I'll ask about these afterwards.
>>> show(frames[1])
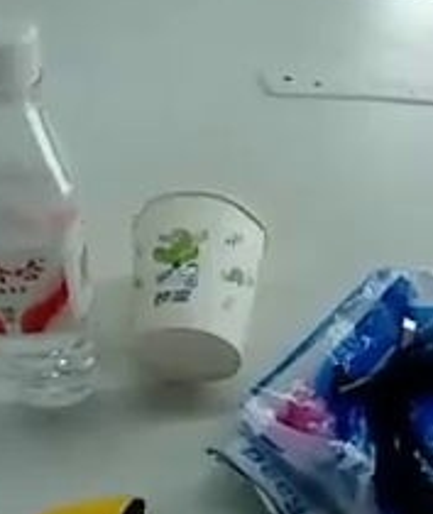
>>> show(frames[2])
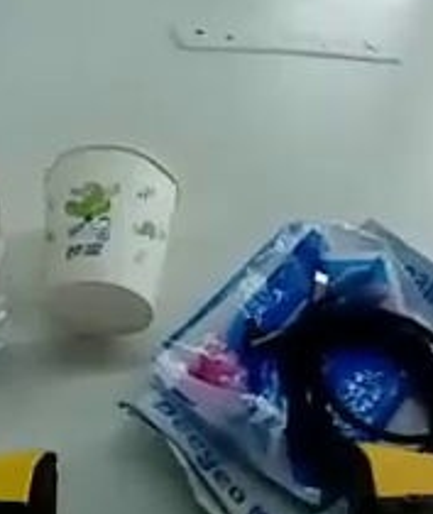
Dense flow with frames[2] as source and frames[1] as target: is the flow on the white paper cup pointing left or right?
right
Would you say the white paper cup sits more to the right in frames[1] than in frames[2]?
yes
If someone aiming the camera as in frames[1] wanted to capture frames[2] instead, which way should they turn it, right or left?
right
